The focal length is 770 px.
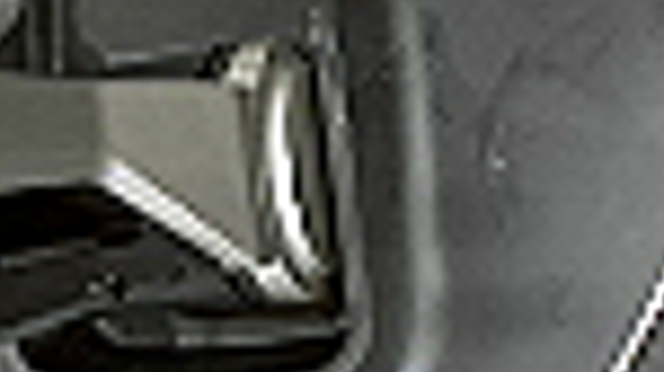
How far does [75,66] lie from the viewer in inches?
19.11

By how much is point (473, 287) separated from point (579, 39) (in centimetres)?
13.0

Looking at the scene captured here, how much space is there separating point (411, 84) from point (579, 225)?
0.109m

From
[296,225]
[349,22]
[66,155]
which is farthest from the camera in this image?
[349,22]

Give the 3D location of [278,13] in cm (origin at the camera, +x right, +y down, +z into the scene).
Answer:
(-3.0, -9.7, 44.7)

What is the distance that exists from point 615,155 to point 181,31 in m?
0.256

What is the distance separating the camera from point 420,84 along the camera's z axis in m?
0.396

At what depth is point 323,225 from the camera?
36.1cm

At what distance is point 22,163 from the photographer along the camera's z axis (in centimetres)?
22.7

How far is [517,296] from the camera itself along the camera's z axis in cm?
37.7

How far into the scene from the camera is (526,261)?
0.376m

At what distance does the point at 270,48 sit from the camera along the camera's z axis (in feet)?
1.157

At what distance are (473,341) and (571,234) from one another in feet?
0.232

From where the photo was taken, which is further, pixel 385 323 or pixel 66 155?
pixel 385 323

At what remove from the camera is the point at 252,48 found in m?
0.350

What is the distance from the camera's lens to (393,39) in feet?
1.315

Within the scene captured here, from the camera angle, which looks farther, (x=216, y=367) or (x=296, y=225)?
(x=216, y=367)

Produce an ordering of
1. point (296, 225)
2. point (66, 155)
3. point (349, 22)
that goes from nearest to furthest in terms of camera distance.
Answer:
point (66, 155), point (296, 225), point (349, 22)

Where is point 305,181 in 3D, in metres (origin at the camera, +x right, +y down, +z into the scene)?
(-0.012, -0.002, 0.346)

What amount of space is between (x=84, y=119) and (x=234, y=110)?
0.273 ft

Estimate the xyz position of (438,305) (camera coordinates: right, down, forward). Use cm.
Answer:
(5.4, 6.1, 38.8)

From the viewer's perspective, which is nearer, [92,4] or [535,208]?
[535,208]

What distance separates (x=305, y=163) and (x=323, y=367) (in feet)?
0.344
